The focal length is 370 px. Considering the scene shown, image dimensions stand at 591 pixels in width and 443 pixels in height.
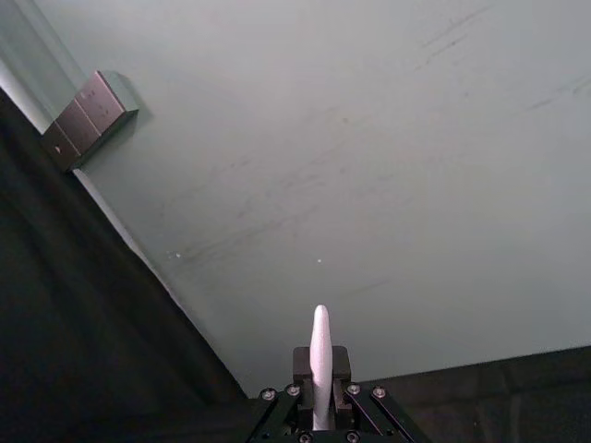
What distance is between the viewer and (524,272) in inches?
23.52

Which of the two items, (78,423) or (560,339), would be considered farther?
(78,423)

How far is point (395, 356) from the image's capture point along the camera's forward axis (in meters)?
0.76

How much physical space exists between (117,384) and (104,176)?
19.09 inches

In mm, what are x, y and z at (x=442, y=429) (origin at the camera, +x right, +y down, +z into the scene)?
(124, 173, 301)

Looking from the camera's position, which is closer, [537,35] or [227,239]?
[537,35]

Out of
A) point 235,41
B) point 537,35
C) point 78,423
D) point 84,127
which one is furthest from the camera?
point 78,423

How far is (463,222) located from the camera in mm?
598

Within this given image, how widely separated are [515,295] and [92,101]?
2.803ft

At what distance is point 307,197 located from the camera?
677mm

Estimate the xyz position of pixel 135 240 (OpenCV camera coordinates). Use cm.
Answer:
(-39.0, 4.4, 88.7)

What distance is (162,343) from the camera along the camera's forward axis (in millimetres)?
886

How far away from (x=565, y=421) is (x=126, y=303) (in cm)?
84.8

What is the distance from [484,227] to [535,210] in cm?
7.5

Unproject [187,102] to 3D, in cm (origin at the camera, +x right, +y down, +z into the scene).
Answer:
(-20.0, -22.4, 67.8)

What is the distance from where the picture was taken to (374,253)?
676 mm

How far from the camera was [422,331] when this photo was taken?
0.71 meters

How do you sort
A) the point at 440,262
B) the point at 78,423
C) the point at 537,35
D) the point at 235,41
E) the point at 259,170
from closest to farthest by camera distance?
the point at 537,35, the point at 235,41, the point at 440,262, the point at 259,170, the point at 78,423

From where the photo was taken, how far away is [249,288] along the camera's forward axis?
0.82 metres

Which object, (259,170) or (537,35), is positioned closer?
(537,35)

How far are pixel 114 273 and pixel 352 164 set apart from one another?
61.2cm

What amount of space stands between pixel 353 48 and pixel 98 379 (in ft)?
2.84

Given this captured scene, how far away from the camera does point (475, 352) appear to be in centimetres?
69.2
